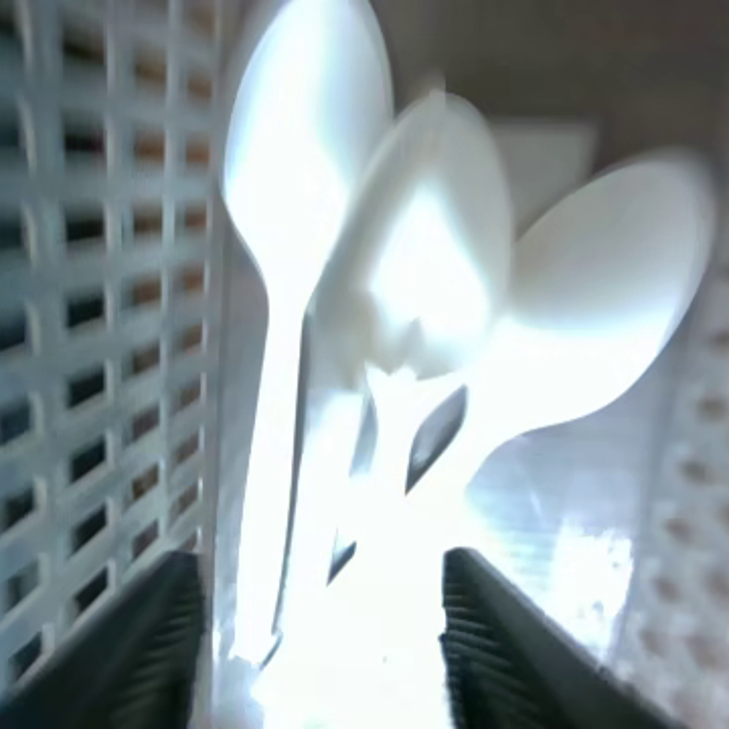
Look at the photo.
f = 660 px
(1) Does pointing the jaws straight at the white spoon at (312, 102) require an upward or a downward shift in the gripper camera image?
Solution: up
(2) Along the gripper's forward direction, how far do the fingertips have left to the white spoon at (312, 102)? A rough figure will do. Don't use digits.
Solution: seven centimetres
